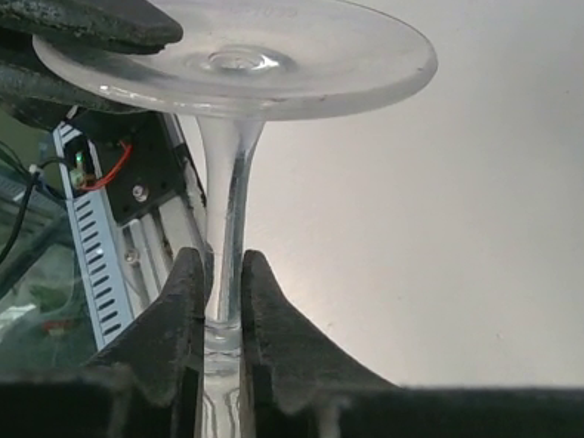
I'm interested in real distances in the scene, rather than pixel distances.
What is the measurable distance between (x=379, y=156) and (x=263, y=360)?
340mm

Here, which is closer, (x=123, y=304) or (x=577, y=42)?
(x=577, y=42)

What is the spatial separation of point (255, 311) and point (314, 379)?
0.029m

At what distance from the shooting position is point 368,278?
389mm

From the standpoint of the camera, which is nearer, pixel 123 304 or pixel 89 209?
pixel 123 304

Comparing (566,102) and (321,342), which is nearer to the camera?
(321,342)

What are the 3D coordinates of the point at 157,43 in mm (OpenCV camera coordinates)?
(-21, -28, 89)

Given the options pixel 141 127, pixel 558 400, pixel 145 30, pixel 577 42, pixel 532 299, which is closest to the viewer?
pixel 558 400

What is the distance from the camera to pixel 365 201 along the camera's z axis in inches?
15.92

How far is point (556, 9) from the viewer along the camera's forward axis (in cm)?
39.2

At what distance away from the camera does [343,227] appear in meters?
0.406

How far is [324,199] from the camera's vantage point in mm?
417

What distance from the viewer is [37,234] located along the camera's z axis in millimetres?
1101

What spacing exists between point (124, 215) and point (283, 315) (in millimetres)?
398

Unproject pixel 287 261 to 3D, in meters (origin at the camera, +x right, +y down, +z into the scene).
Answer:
(-0.004, 0.030, 0.414)

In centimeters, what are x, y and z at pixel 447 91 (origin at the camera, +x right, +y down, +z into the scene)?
(10.5, -8.8, 40.5)

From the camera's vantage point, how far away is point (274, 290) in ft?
0.372

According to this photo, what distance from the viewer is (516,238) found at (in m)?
0.362

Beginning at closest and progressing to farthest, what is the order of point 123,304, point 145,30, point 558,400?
point 558,400 < point 145,30 < point 123,304

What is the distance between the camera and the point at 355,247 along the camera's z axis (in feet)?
1.306

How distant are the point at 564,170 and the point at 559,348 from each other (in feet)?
0.344

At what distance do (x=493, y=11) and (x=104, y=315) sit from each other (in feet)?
1.214

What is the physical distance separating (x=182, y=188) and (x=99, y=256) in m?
0.094
